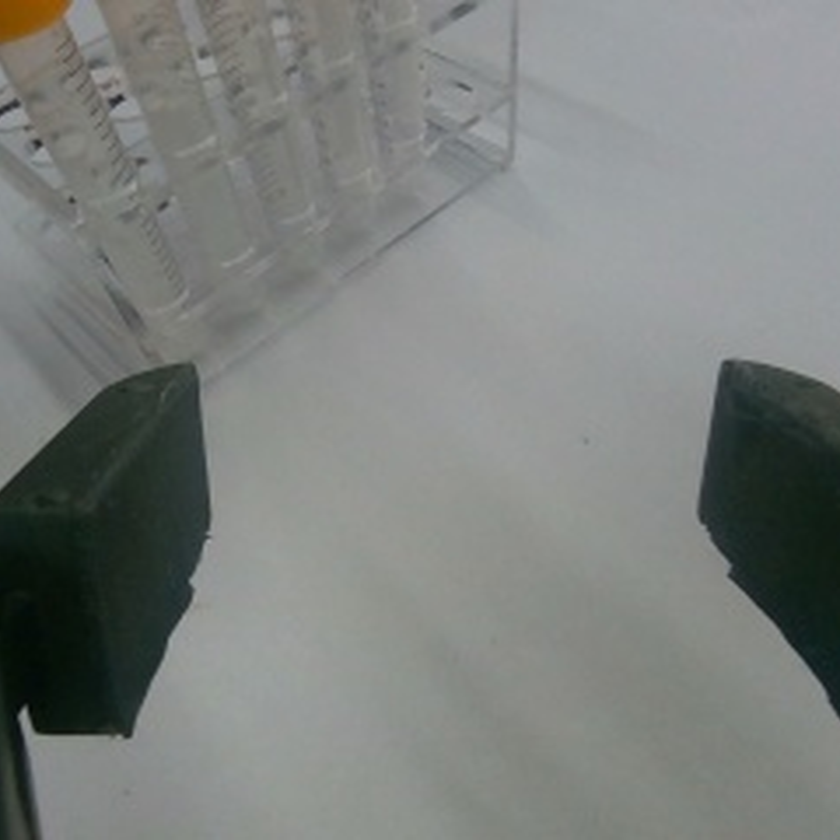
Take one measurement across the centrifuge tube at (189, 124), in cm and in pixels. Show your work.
Physical span ≈ 1.6 cm
Edge pixels: (150, 139), (213, 116)
Apparent span = √((213 − 150)² + (139 − 116)²) = 67 px
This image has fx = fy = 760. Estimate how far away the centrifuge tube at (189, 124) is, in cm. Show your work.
Depth = focal length × physical span / apparent span = 760 × 1.6 / 67 = 18.1 cm
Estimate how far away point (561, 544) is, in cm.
19.4
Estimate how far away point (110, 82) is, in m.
0.216
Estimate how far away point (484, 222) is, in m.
0.266
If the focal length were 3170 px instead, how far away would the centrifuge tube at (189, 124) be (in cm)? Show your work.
Depth = focal length × physical span / apparent span = 3170 × 1.6 / 67 = 75.7 cm
